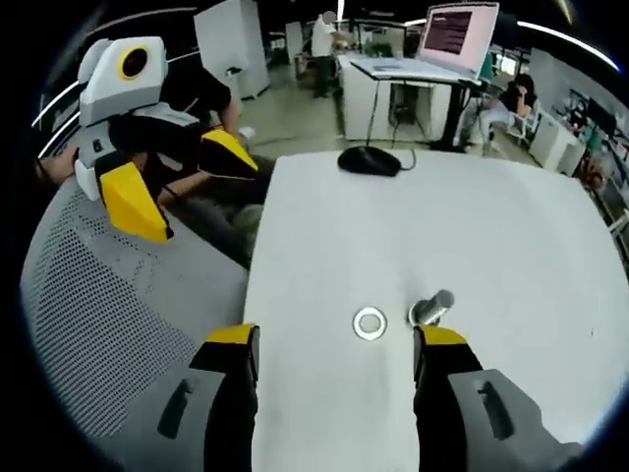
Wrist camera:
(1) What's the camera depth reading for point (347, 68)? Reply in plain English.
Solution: Around 141.5 cm.
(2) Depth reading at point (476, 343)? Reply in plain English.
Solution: About 16.9 cm from the camera.
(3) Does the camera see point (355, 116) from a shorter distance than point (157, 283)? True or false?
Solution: False.
